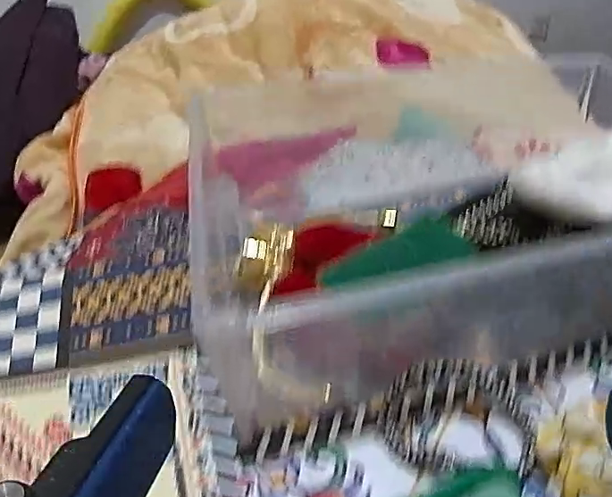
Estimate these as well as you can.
### Taking the surface at x=580, y=248 as the closer one, how much farther is the surface at x=443, y=360?
3.4 centimeters

### Taking the surface at x=227, y=94 as the closer one, how much farther is the surface at x=253, y=65?
46.7 centimeters

### What distance separates the surface at x=370, y=490 from the camera?
19.7 centimeters

### Along the viewing direction, how far away is the surface at x=611, y=225?
18.8 centimeters

### Give me the range from the camera to the surface at x=199, y=175.
22.4 centimeters

### What is the Euclidean distance between the surface at x=580, y=248 and the surface at x=611, y=225?
2.2 centimeters

### Next, the distance between the surface at x=253, y=65 and the surface at x=370, y=490.
66.3 centimeters

